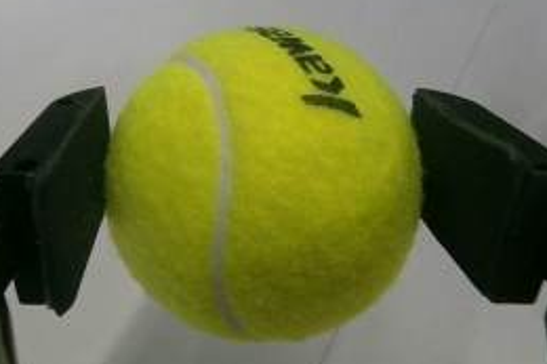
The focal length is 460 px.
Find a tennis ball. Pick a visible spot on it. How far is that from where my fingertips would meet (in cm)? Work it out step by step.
Where the fingertips would meet: pixel (249, 140), depth ≈ 10.8 cm
Tennis ball: pixel (264, 165), depth ≈ 6.4 cm
Ahead = object depth − fingertip depth = 6.4 − 10.8 = -4.4 cm
Right of the fingertips ≈ 0.0 cm
Down from the fingertips ≈ 0.5 cm
Straight-line distance = √(ahead² + right² + down²) = √((-4.4)² + 0.0² + 0.5²) = 4.4 cm
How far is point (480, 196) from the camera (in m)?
0.080
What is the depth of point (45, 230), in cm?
7.0
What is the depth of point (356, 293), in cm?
7.3
